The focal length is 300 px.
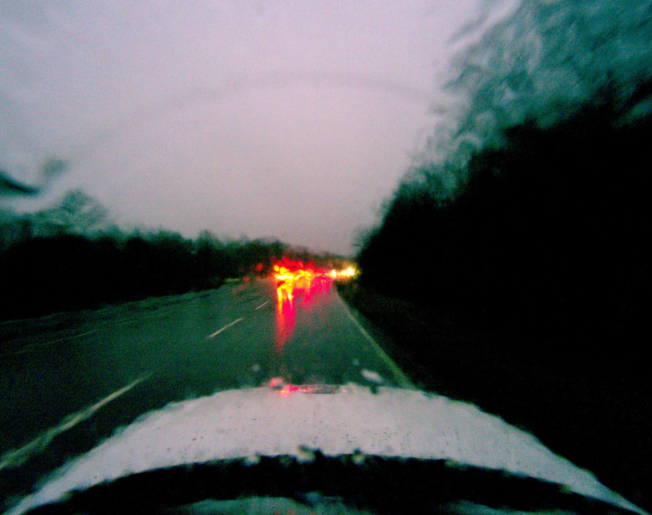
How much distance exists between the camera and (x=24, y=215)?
83.1ft

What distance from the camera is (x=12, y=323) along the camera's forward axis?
30.5 ft

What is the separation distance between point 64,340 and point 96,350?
174 centimetres

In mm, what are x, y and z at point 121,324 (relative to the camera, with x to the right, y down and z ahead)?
(-6287, 2040, 8922)

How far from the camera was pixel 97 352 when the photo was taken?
19.1ft

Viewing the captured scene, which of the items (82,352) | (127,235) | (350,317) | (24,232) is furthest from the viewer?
(127,235)

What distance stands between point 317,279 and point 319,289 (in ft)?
5.39

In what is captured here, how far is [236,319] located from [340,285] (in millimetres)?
25540

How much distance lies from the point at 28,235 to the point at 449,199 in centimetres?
3064

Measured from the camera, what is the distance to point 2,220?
1824cm

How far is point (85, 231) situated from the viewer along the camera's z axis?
27.2 metres

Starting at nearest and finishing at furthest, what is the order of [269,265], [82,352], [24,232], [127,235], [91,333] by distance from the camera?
1. [82,352]
2. [91,333]
3. [24,232]
4. [127,235]
5. [269,265]

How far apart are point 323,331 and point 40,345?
254 inches

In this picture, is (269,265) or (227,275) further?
(269,265)

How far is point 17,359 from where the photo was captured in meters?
5.39

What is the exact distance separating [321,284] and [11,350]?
41772 millimetres

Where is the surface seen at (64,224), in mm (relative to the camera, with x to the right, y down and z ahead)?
(-24077, -2952, 26788)

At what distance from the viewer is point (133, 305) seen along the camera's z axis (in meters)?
15.4

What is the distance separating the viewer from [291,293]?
1379 inches

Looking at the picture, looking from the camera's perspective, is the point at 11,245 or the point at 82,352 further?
the point at 11,245

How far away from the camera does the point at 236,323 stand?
939cm

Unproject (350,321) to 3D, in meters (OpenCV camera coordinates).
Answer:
(0.79, 2.06, 9.83)
